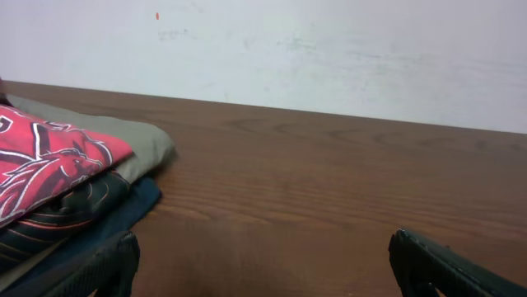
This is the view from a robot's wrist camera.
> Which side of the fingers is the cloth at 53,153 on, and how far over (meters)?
0.176 m to the left, more or less.
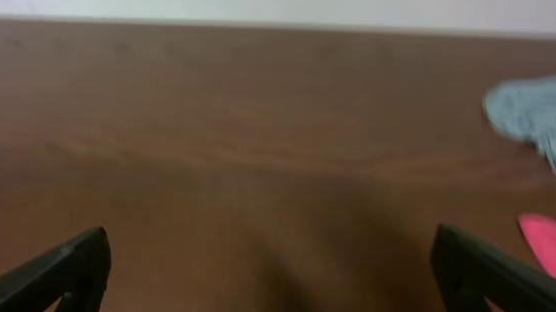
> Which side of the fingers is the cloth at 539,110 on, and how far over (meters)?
0.301 m to the right, more or less.
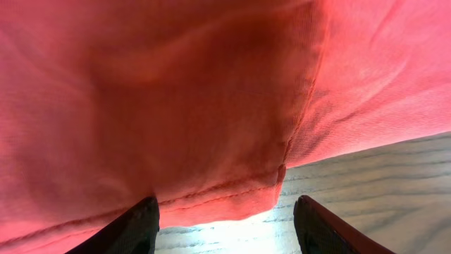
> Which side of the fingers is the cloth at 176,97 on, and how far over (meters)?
0.022 m to the left, more or less.
